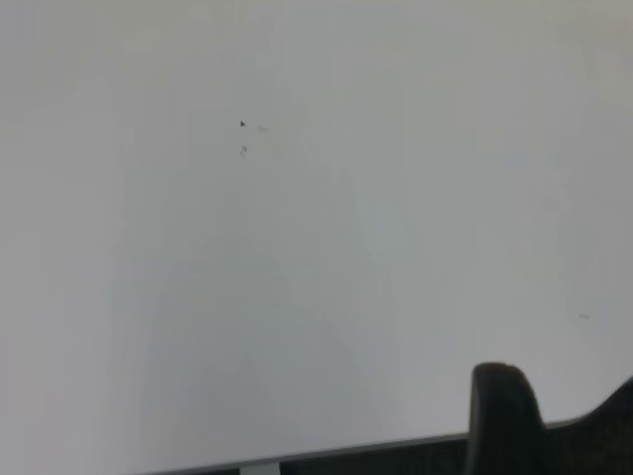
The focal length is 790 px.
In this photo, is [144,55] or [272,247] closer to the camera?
[272,247]

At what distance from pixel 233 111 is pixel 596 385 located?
1.029 feet

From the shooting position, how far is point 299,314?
509 millimetres

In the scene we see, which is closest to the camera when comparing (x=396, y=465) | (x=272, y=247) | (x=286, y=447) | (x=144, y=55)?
(x=286, y=447)

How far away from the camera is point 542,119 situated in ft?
1.833

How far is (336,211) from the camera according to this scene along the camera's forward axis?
53.9 cm

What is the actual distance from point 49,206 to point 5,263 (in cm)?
4.8

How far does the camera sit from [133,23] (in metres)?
0.624

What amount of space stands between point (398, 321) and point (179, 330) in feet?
0.460

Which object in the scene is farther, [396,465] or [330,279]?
[396,465]

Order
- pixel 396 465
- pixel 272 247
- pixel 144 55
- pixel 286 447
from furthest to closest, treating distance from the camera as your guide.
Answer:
pixel 396 465, pixel 144 55, pixel 272 247, pixel 286 447

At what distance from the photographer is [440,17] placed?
60.5cm

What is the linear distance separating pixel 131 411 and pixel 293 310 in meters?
0.116

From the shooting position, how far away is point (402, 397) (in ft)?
1.574

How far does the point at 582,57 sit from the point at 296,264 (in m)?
0.265

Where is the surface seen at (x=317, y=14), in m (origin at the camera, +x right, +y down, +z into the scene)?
(0.001, -0.173, 0.615)

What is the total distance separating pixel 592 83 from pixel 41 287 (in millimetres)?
410

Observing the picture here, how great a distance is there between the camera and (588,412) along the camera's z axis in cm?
46.5

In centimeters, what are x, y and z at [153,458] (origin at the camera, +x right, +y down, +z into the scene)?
(-9.6, 13.2, 47.7)

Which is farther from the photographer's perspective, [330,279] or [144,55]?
[144,55]

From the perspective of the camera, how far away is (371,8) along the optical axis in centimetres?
61.4

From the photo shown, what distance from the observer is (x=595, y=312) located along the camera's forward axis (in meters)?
0.493

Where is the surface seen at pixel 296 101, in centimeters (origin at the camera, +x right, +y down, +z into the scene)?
(-1.5, -10.1, 58.2)
